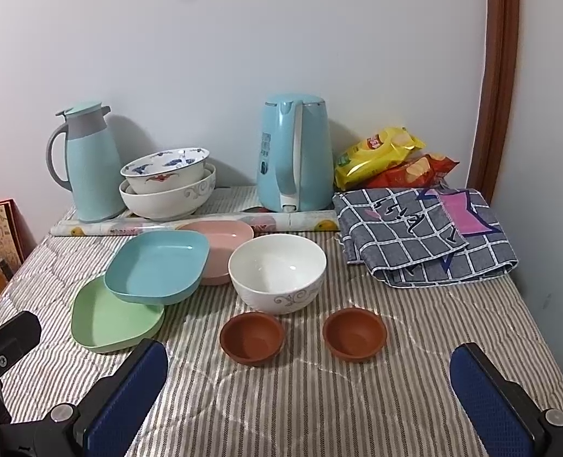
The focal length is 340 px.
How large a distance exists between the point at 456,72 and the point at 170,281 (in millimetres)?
677

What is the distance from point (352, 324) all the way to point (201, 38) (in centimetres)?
58.9

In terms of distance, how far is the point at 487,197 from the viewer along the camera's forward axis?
68.3cm

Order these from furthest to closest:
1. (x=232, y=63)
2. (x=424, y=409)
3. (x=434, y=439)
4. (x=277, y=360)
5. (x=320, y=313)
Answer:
(x=232, y=63)
(x=320, y=313)
(x=277, y=360)
(x=424, y=409)
(x=434, y=439)

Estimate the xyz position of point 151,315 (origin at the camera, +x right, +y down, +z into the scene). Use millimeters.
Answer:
(-175, 113, 413)

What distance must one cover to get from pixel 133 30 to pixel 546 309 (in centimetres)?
98.5

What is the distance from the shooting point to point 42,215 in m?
0.79

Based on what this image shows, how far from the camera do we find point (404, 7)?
53.2 cm

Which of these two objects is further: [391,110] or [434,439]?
[391,110]

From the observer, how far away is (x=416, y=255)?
0.44 m

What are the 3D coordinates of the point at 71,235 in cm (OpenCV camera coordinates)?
(-43.5, 0.8, 59.6)

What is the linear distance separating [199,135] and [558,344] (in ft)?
2.69

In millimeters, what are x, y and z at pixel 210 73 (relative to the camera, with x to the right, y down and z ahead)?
(-147, -316, 620)

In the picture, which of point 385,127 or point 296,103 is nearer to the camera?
point 296,103

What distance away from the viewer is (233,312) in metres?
0.42

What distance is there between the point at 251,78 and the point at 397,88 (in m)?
0.30

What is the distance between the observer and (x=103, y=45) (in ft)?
1.89

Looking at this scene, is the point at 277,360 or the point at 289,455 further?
the point at 277,360

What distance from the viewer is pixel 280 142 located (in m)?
0.49

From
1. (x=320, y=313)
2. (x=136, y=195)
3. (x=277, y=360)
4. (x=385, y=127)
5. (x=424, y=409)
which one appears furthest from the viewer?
(x=385, y=127)

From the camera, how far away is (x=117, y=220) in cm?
61.5

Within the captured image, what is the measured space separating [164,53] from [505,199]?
0.79 m

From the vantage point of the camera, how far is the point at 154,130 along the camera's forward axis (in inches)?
26.81
